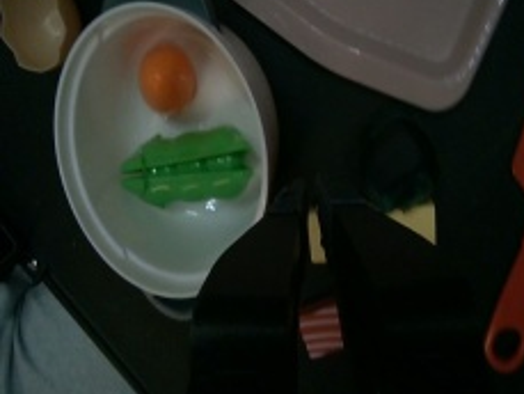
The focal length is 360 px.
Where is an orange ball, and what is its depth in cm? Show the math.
Location: (165, 76)
Endpoints: (140, 79), (195, 79)
Size in pixels = 195 − 140 = 55 px
Physical size ≈ 3.2 cm
Distance from the camera = focal length × physical size / size in pixels = 360 × 3.2 / 55 = 20.9 cm
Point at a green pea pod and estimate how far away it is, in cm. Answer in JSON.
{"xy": [193, 166], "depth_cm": 21.4}
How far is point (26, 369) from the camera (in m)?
0.294
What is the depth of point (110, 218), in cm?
22.3
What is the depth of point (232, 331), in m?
0.070
